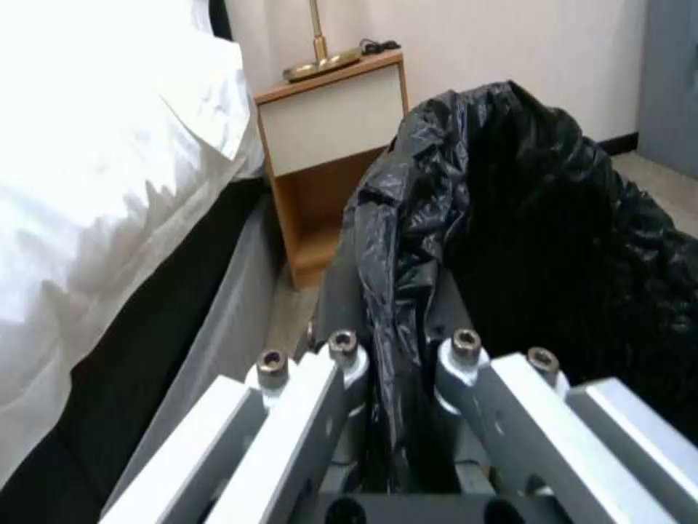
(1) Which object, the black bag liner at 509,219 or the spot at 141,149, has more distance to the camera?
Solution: the spot at 141,149
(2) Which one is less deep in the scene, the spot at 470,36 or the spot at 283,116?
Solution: the spot at 283,116
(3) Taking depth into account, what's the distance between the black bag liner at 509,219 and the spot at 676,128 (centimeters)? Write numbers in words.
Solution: one hundred twenty-eight centimetres
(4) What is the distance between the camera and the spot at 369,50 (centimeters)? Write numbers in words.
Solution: one hundred thirteen centimetres
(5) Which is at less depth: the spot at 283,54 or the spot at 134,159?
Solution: the spot at 134,159
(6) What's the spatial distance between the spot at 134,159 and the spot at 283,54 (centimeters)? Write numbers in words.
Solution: eighty centimetres
